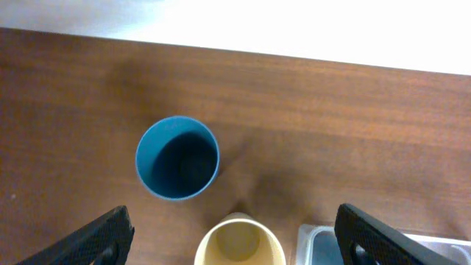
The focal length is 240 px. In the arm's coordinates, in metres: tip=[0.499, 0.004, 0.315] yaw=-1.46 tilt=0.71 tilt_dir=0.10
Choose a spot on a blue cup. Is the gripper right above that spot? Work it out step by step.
Blue cup: pixel (177, 153)
Spot straight below the gripper: (234, 199)
Offset right in the image ≈ -0.092 m
Offset up in the image ≈ 0.072 m
Image right, in the arm's axes = (cos(yaw), sin(yaw)) = (cos(-1.46), sin(-1.46)) = (0.111, -0.994)
Image up, in the arm's axes = (-sin(yaw), cos(yaw)) = (0.994, 0.111)
Move = offset right × image right + offset up × image up = -0.092 × (0.111, -0.994) + 0.072 × (0.994, 0.111) = (0.061, 0.099) m
Target = tip + move = (0.499, 0.004) + (0.061, 0.099) = (0.560, 0.103) m
Distance to move = √(0.061² + 0.099²) = 0.116 m
Lined up (within 0.02 m)? 0.116 ≥ 0.02, so no
